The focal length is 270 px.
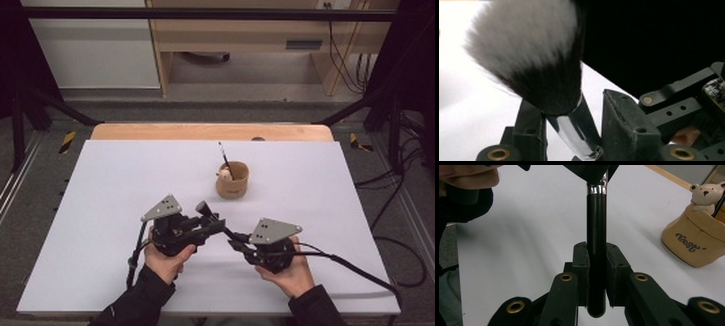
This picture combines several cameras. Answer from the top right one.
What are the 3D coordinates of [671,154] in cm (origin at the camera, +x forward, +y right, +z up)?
(7.4, 2.4, -2.0)

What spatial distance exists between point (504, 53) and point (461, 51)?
0.326 m

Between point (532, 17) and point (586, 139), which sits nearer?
point (532, 17)

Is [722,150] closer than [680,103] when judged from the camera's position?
Yes

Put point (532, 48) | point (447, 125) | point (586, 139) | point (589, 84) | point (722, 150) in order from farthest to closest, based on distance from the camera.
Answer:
point (589, 84) > point (447, 125) > point (722, 150) > point (586, 139) > point (532, 48)

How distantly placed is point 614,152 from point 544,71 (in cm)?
4.3

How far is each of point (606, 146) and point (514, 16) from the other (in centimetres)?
6.4

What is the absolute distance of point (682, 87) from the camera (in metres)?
0.181

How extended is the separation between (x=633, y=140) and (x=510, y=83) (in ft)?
0.128

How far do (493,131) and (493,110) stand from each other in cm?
3.3

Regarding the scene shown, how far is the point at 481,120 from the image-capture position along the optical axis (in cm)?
26.9

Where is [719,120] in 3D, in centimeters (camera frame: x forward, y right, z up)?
(16.9, 8.2, -2.4)

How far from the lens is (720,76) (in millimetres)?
183

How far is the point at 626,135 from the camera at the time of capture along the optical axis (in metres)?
0.082

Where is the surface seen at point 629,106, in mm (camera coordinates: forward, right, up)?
(95, 16, -9)

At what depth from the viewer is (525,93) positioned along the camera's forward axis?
71 mm

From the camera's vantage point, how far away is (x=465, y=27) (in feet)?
1.360

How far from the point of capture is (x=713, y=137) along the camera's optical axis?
0.575 feet

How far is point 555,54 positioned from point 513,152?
0.095ft

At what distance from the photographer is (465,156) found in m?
0.223

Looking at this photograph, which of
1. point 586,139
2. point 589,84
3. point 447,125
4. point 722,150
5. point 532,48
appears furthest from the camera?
point 589,84

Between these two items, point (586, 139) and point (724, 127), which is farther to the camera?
point (724, 127)

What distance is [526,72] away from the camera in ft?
0.220
